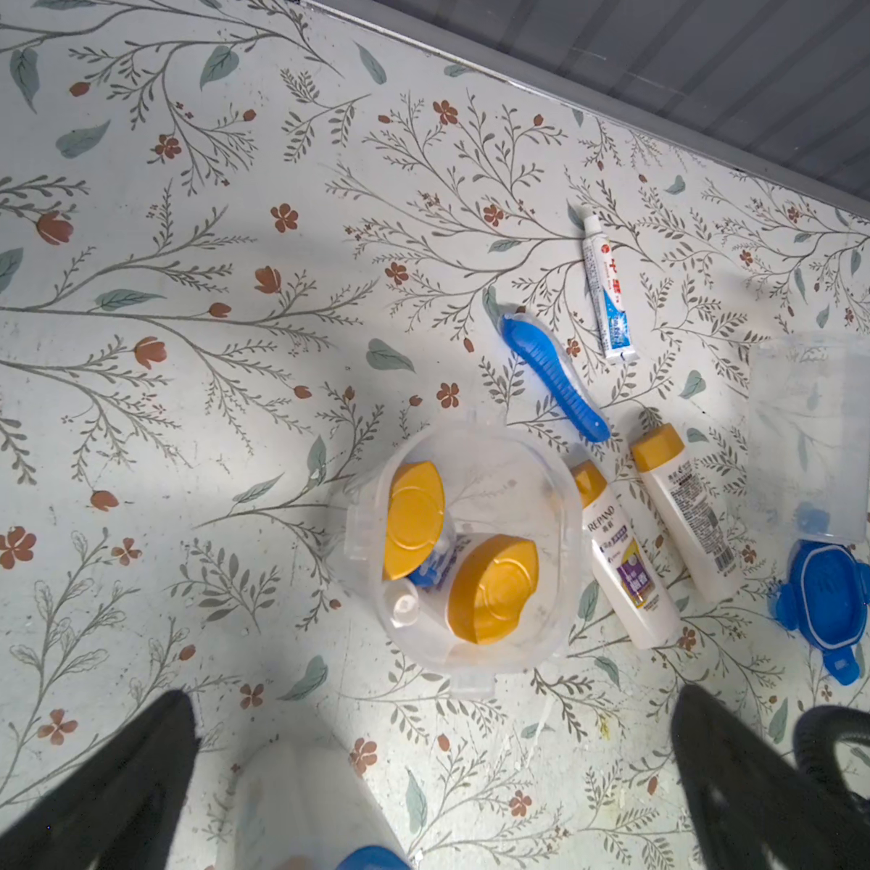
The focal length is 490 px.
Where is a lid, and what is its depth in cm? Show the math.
Location: (498, 572)
Edges: (456, 575), (526, 600)
Apparent span = sqrt((526 - 456)**2 + (600 - 575)**2) = 74 px
Physical span ~ 2.7 cm
Depth = focal length * physical span / apparent span = 490 * 2.7 / 74 = 17.9 cm
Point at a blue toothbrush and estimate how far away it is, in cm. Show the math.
Location: (532, 342)
Edges: (508, 314), (610, 438)
Apparent span = sqrt((610 - 508)**2 + (438 - 314)**2) = 161 px
Physical span ~ 10.7 cm
Depth = focal length * physical span / apparent span = 490 * 10.7 / 161 = 32.6 cm
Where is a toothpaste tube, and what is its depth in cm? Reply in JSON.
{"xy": [599, 267], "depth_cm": 35.7}
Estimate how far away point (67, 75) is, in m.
0.26
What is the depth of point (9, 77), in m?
0.25
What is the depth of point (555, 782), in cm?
30.0
